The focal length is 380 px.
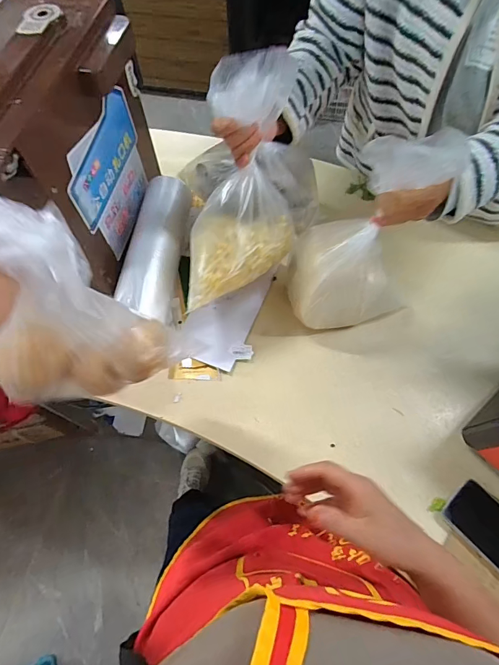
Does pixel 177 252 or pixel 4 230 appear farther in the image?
pixel 177 252

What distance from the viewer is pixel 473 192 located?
508mm

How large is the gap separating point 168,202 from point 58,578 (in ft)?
3.964

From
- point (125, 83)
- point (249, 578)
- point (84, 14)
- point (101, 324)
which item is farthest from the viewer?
point (125, 83)

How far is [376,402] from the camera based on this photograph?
64.9 cm

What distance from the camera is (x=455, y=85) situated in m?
0.585

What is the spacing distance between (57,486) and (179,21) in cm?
216.8

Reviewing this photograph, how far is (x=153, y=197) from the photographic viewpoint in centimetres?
75.5

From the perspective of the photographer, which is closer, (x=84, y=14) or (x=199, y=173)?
(x=84, y=14)

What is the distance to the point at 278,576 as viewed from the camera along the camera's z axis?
0.457 m

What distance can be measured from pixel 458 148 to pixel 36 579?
4.997 feet

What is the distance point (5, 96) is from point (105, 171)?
183 millimetres

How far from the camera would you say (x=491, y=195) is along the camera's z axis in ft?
1.703

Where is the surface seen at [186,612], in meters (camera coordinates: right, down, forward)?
(-0.077, 0.342, 0.471)

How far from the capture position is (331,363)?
0.677 meters

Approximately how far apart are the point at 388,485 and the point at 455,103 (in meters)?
0.604

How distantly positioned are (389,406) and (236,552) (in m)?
0.336

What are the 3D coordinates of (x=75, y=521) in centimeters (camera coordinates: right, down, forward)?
(-57.7, 62.6, 127.4)

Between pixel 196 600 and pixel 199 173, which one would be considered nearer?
pixel 196 600

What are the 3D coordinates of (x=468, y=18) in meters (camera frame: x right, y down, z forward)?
(0.299, -0.430, 0.527)

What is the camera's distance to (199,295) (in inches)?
23.88

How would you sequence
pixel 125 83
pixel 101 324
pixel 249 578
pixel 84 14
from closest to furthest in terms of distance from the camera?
1. pixel 101 324
2. pixel 249 578
3. pixel 84 14
4. pixel 125 83

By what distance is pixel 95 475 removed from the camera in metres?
1.314
